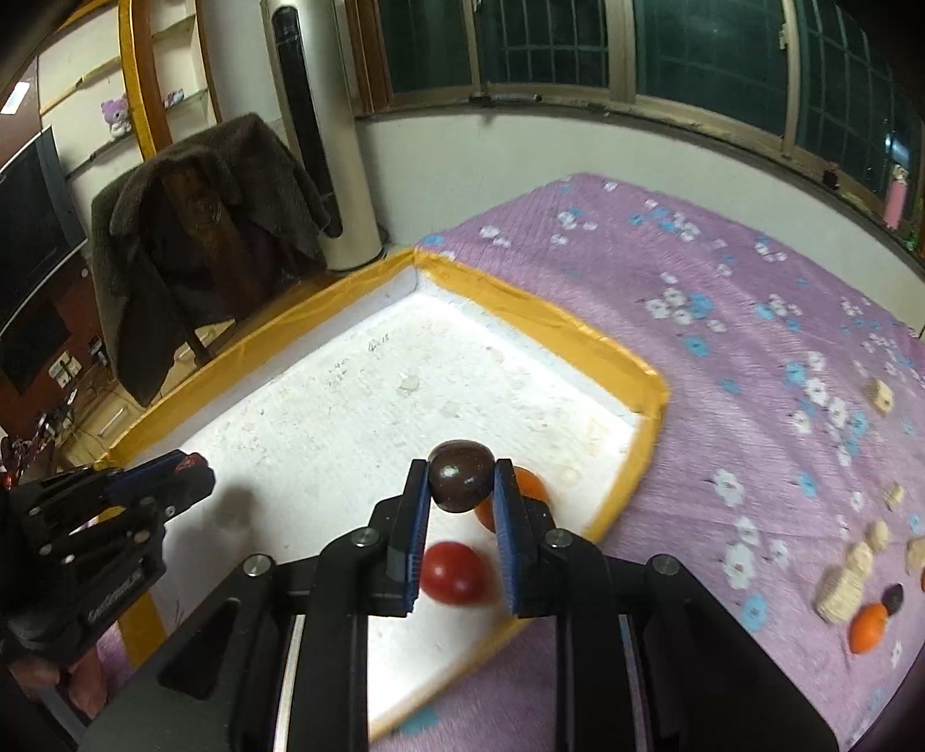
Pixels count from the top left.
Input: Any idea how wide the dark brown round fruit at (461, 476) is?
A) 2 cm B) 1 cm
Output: A
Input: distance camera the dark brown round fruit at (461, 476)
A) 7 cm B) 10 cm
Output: B
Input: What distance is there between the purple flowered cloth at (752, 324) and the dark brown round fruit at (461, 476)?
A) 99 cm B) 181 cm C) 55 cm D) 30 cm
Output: D
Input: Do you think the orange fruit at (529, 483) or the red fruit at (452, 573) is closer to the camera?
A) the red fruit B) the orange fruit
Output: A
